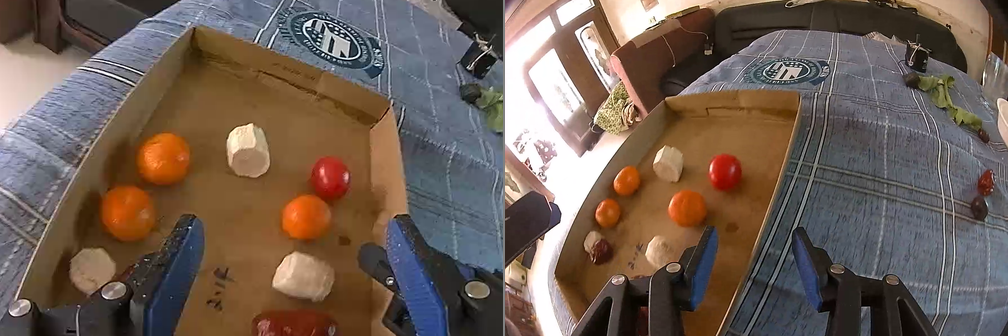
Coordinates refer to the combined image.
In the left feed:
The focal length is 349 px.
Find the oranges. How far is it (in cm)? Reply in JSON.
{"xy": [163, 158], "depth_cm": 20.2}
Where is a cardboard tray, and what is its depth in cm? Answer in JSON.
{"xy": [391, 199], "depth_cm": 25.9}
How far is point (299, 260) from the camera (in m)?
0.190
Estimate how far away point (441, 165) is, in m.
0.352
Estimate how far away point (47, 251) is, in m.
0.134
